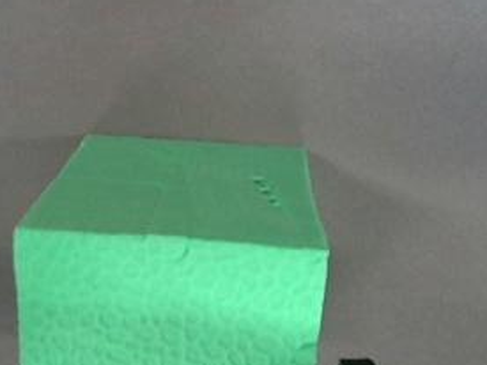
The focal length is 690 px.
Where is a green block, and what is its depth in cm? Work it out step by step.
Position in the image: (167, 342)
Edges: (16, 298), (318, 331)
Size in pixels = sqrt((318 - 16)**2 + (331 - 298)**2) = 304 px
Actual size ~ 5.8 cm
Depth = focal length * actual size / size in pixels = 690 * 5.8 / 304 = 13.2 cm
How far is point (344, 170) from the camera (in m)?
0.183
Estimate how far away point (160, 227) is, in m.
0.131
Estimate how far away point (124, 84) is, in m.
0.182
